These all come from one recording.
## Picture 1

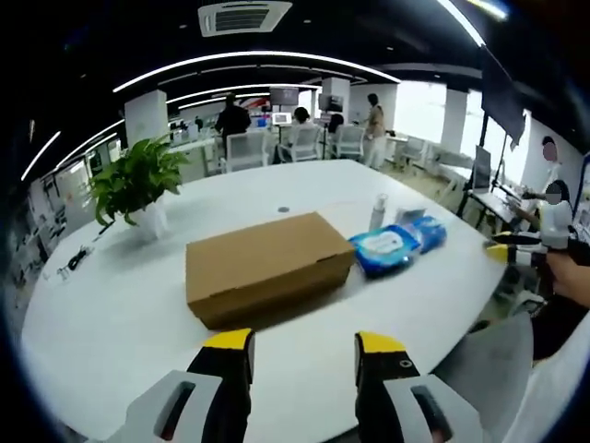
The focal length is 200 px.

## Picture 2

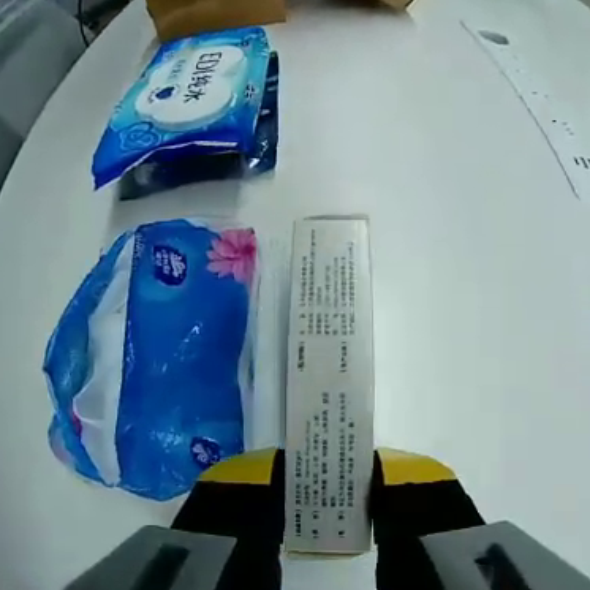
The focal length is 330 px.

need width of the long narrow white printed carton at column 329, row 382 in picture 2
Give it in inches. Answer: ~1.0 in
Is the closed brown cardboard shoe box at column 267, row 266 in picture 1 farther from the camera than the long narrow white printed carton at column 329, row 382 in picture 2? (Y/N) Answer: Y
